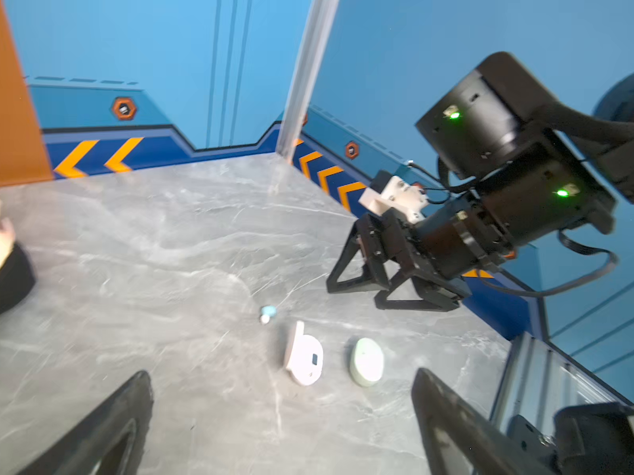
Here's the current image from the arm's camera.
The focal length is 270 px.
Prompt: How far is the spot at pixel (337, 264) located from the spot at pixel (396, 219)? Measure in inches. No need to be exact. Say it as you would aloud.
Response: Three inches

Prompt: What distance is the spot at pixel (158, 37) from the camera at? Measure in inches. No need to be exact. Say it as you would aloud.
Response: Eighteen inches

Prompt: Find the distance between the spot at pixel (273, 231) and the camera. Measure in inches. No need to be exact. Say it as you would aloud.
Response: Twenty-one inches

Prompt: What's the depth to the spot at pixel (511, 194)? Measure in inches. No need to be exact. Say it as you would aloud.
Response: Nine inches

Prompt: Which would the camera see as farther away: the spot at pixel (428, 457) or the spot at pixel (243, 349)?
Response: The spot at pixel (243, 349)

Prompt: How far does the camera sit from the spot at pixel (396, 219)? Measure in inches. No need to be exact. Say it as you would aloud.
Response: Ten inches

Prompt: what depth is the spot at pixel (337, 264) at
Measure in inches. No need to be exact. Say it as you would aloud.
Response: Eleven inches

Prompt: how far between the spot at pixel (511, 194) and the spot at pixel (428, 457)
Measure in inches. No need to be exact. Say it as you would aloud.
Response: Seven inches

